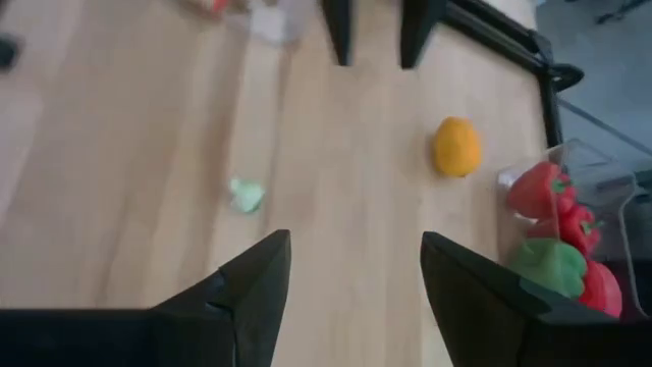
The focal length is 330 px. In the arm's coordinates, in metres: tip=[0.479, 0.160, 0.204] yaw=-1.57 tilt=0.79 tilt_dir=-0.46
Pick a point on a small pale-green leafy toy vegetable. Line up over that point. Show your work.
Small pale-green leafy toy vegetable: pixel (248, 192)
Going straight down, the gripper lands at: (244, 277)
Error right in the image ≈ -0.004 m
Error up in the image ≈ 0.078 m
Image right, in the arm's axes = (cos(yaw), sin(yaw)) = (cos(-1.57), sin(-1.57)) = (0.001, -1.000)
Image up, in the arm's axes = (-sin(yaw), cos(yaw)) = (1.000, 0.001)
Move = error right · image right + error up · image up = -0.004 · (0.001, -1.000) + 0.078 · (1.000, 0.001) = (0.078, 0.004) m
Target = tip + move = (0.479, 0.160) + (0.078, 0.004) = (0.557, 0.164) m
Distance to move = √(0.078² + 0.004²) = 0.078 m
Already lined up (within 0.02 m)? 0.078 ≥ 0.02, so no
